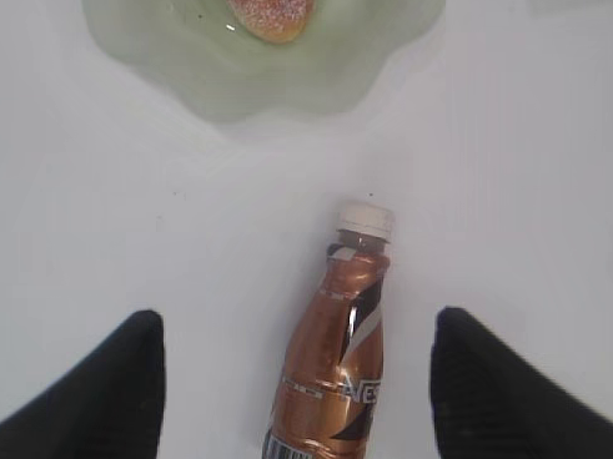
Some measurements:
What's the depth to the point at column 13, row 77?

38.4 cm.

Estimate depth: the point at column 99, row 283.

39.1 cm.

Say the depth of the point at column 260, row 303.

39.5 cm.

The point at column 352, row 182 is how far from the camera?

39.4 cm.

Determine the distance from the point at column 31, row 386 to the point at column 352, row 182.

24.0 cm.

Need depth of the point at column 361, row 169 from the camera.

39.4 cm.

